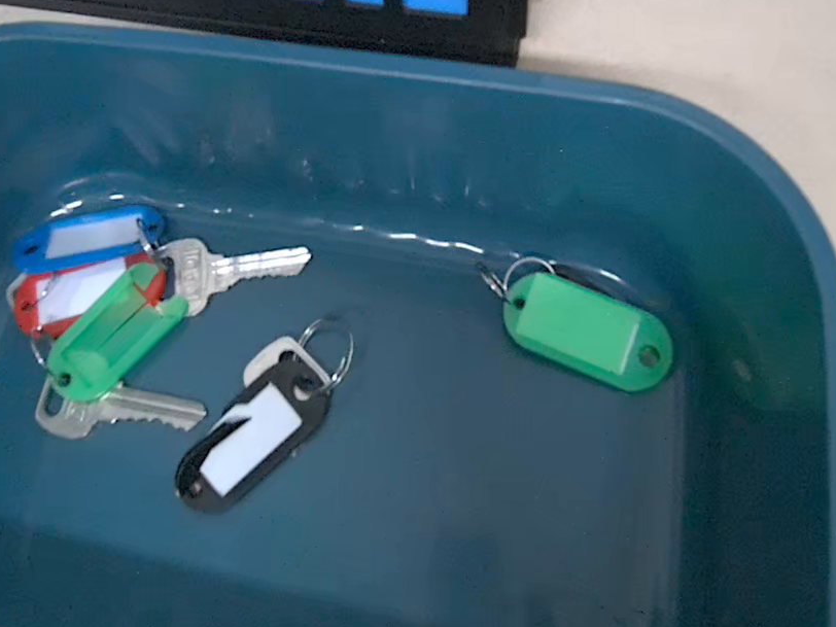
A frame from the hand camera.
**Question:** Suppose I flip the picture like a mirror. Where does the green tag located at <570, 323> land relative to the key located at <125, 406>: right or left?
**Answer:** left

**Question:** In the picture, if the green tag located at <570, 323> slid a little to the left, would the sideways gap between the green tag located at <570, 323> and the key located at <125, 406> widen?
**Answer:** no

